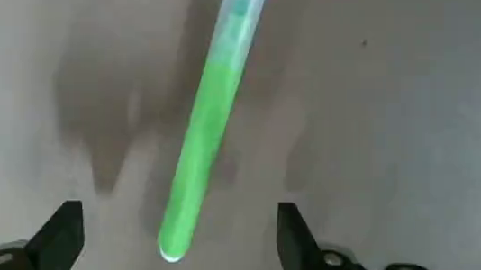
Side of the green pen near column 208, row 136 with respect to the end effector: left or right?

Right.

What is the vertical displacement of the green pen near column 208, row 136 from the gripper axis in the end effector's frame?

Up 0.036 metres.

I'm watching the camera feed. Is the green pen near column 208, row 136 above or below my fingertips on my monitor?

Above.

